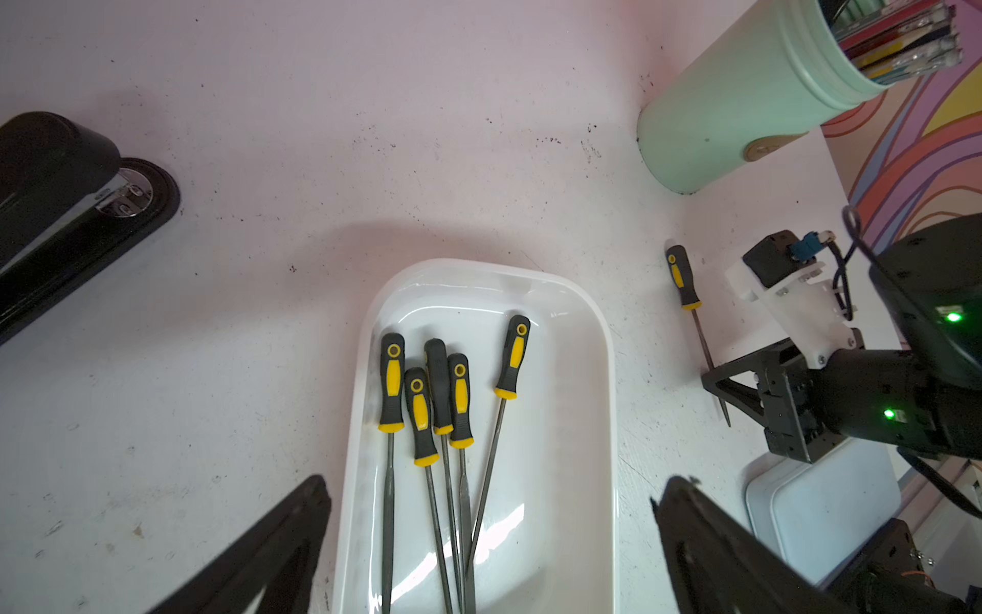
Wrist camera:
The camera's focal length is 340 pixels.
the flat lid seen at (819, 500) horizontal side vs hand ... Right.
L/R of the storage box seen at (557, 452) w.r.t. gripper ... Right.
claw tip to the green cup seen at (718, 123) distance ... 34.1 centimetres.
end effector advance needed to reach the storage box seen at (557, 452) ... 13.2 centimetres.
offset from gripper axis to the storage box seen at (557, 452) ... 5.2 centimetres right; 13.7 centimetres down.
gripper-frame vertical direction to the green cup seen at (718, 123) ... Up.
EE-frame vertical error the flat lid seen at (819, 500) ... 22.4 centimetres down.
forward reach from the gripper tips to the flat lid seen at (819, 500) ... 15.4 centimetres.
